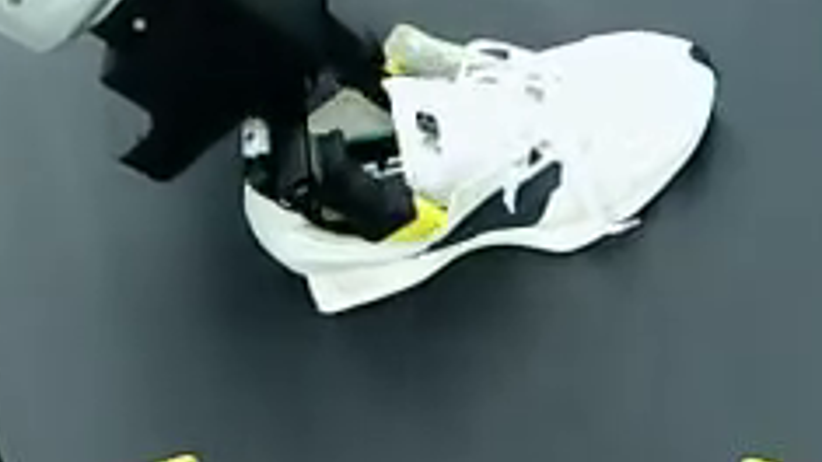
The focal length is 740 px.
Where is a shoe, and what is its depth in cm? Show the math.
Location: (526, 148)
Opposite edges: (455, 47), (506, 244)
Span in pixels = sqrt((506 - 455)**2 + (244 - 47)**2) = 203 px
Actual span ~ 11.6 cm
Distance from the camera = focal length * actual span / span in pixels = 740 * 11.6 / 203 = 42.3 cm
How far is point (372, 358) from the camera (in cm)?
43.8
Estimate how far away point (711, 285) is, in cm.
42.0
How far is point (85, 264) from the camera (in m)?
0.50
